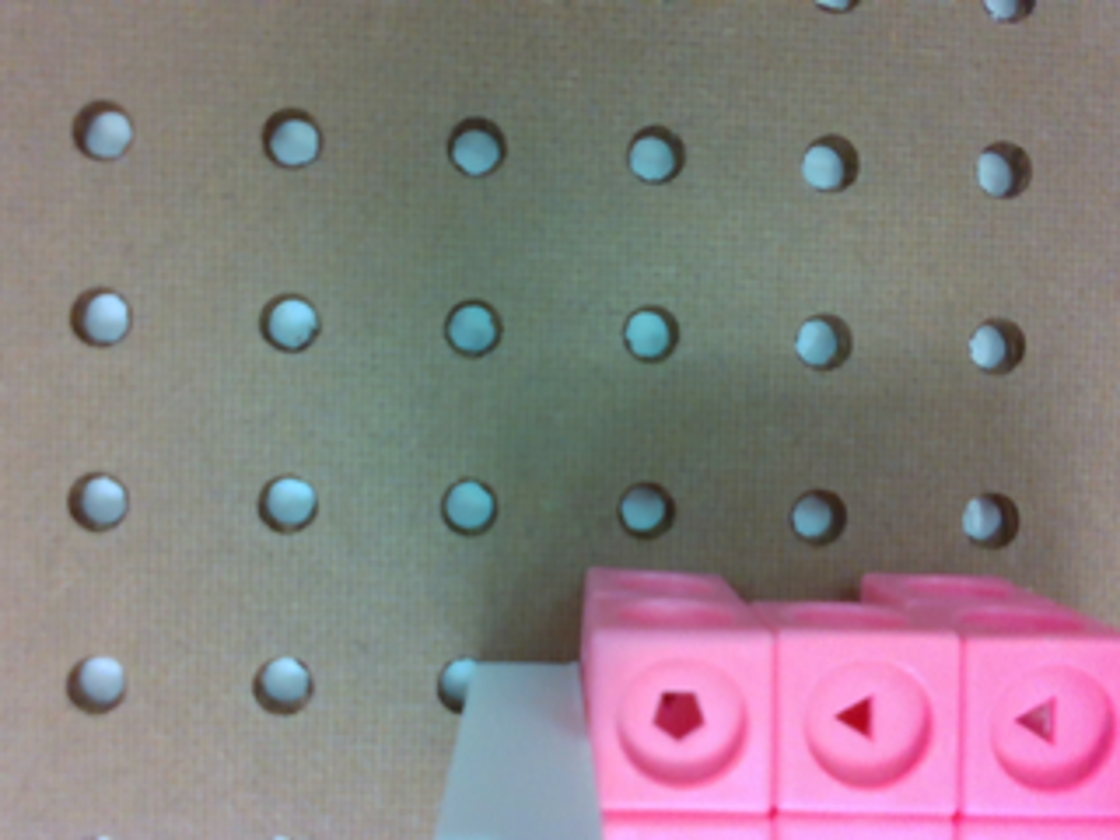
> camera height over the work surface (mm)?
The camera is 152 mm above the work surface.
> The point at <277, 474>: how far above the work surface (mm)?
Relative to the work surface, the height of the point at <277, 474> is 0 mm.
